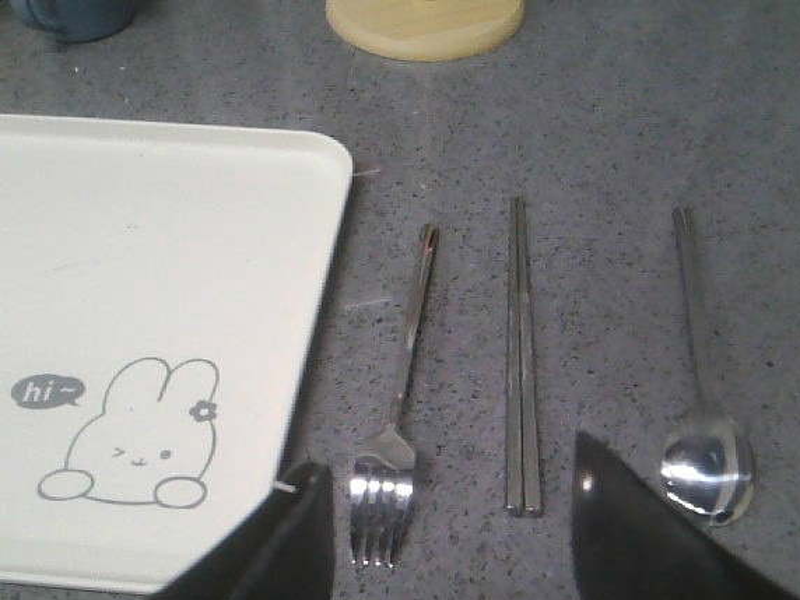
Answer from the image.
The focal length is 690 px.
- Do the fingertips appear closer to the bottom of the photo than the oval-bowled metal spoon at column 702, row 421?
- Yes
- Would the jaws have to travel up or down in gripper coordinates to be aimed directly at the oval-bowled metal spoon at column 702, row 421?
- Down
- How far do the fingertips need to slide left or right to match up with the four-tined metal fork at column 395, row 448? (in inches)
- Left by 0.9 inches
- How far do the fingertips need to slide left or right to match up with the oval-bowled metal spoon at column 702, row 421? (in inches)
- Right by 4.2 inches
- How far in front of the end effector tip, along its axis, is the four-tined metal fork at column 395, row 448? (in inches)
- About 5.9 inches
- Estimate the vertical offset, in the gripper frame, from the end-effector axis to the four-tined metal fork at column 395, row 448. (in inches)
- Down by 3.1 inches
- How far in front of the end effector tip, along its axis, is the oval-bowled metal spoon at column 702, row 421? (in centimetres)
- About 16.5 centimetres
